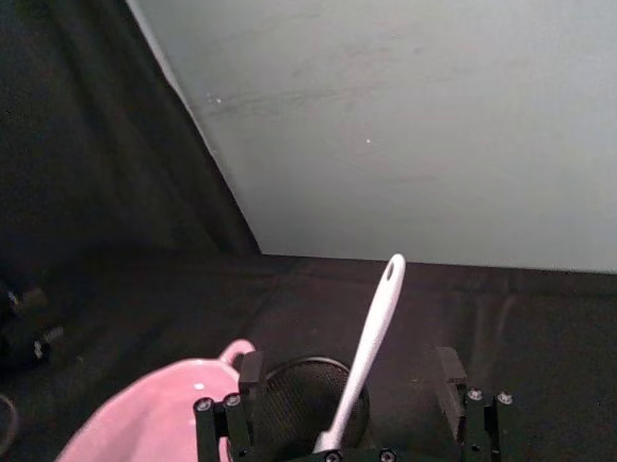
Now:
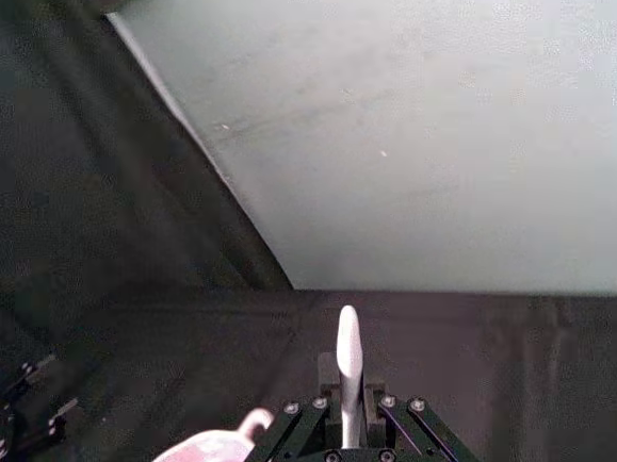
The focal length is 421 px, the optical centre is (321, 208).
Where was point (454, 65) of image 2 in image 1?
[441, 63]
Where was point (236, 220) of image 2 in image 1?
[218, 194]
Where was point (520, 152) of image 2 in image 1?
[492, 151]
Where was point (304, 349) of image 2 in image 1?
[280, 305]
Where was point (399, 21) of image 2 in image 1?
[395, 17]
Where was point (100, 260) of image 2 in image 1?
[80, 218]
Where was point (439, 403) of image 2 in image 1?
[400, 350]
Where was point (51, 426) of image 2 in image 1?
[38, 350]
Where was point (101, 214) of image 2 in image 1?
[86, 172]
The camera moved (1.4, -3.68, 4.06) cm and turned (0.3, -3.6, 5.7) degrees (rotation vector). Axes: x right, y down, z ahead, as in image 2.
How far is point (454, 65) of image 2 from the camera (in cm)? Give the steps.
Match in image 1: (441, 63)
Lens distortion: small
With the camera's turn undone = (441, 63) rotated by (-0.3, 3.6, -5.7) degrees = (455, 50)
Disparity in y = 50 - 65 = -15 px
Pixels from centre = 50 - 208 = -158 px
Depth = (focal length × move down - pixels from centre × move ahead) / disparity = (421 × (-3.68) - (-158) × 4.06) / (-15) = (-1549.28 - (-641.48)) / (-15) = -907.8 / (-15) = 60.5 cm
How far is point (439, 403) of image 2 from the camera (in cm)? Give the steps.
Match in image 1: (400, 350)
Lens distortion: small
With the camera's turn undone = (400, 350) rotated by (-0.3, 3.6, -5.7) degrees = (442, 345)
Disparity in y = 345 - 403 = -58 px
Pixels from centre = 345 - 208 = 137 px
Depth = (focal length × move down - pixels from centre × move ahead) / disparity = (421 × (-3.68) - 137 × 4.06) / (-58) = (-1549.28 - 556.22) / (-58) = -2105.5 / (-58) = 36.3 cm
